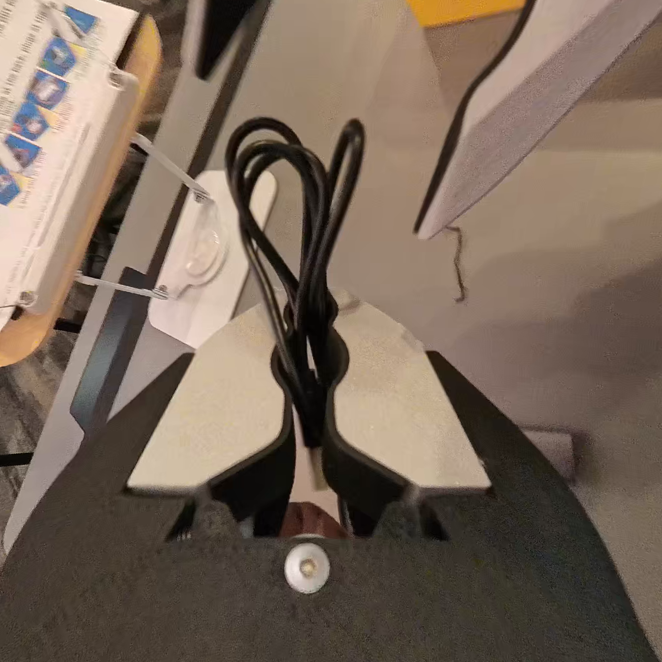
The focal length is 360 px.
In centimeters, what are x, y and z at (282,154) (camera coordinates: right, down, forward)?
(-1.5, -5.2, 10.3)

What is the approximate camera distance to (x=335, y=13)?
0.410 m

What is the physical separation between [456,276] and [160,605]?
0.274 metres

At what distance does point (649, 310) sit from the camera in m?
0.219

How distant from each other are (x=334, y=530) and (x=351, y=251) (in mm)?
236

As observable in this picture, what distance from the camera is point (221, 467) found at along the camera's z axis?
66 millimetres

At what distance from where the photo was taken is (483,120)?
0.212 feet

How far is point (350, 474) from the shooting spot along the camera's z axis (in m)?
0.070

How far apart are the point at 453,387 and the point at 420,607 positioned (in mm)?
47

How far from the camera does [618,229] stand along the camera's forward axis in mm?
234

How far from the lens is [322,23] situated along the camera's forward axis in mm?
418

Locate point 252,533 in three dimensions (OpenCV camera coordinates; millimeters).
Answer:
(-57, 144, 257)

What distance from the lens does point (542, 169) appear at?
0.862 ft

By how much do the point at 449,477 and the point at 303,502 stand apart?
273 mm

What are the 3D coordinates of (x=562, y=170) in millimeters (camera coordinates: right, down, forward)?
(160, -112, 256)

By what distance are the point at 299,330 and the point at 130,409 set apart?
0.047 metres

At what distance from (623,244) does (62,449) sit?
0.727 metres

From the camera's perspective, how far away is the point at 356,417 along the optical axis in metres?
0.077

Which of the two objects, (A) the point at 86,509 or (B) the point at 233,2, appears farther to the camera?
(B) the point at 233,2
